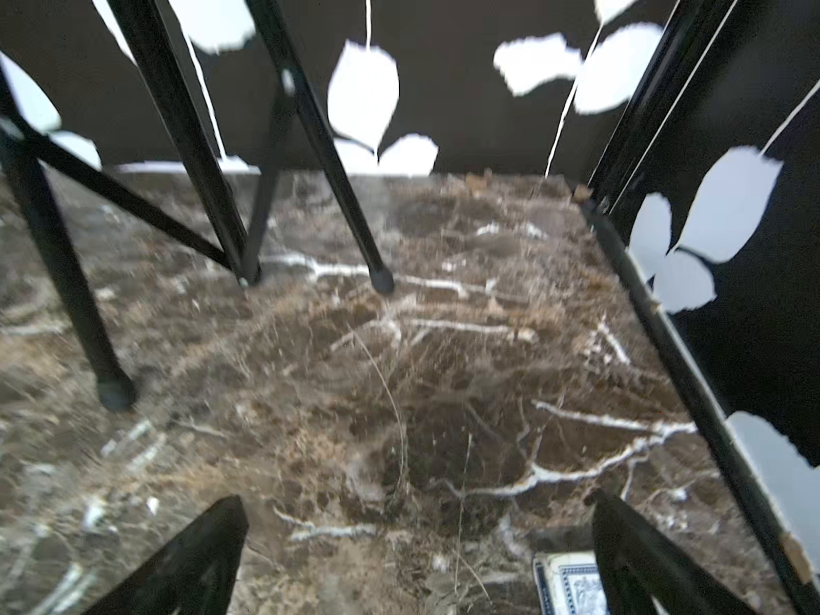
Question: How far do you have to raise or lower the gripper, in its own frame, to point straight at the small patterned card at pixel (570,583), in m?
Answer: down by 0.111

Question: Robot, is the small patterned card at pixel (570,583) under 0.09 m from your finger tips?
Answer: No.

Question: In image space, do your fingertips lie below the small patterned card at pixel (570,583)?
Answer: No.

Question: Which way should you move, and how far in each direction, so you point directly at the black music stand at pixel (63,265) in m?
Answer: left by 0.176 and up by 0.032

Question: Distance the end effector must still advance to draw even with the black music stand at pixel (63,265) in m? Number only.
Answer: 0.100

